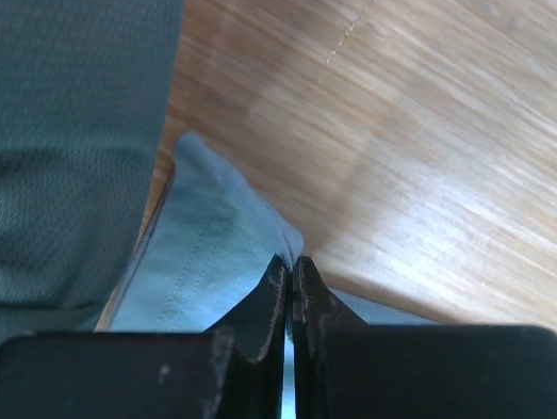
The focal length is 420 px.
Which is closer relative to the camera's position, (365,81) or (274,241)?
(365,81)

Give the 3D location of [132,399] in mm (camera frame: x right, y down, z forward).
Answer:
(-11, 14, 31)

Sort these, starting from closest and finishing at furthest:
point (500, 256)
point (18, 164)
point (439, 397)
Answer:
point (439, 397) → point (18, 164) → point (500, 256)

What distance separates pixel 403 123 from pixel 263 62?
47 mm

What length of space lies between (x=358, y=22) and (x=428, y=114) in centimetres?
3.5

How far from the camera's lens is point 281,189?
0.473 feet

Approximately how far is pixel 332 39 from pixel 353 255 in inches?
2.89

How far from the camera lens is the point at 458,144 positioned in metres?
0.131

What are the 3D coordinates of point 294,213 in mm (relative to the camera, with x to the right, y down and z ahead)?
(6, 2, 147)

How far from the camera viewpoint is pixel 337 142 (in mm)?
135

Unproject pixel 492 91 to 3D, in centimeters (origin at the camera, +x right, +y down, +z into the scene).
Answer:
(6.5, -3.6, 12.3)

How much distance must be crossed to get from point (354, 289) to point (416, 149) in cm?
5.7

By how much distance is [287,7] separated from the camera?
0.121m

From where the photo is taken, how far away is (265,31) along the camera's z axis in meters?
0.124

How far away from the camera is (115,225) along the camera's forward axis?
0.338 feet

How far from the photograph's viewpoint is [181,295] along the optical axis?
165 mm

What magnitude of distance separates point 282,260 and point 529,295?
94mm

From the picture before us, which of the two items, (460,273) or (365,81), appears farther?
(460,273)

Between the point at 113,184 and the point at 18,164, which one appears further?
the point at 113,184

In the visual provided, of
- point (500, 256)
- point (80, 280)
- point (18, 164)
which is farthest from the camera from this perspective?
point (500, 256)

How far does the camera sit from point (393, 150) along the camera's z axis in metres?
0.134

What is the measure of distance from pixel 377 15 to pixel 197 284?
112 millimetres

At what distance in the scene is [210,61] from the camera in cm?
13.0
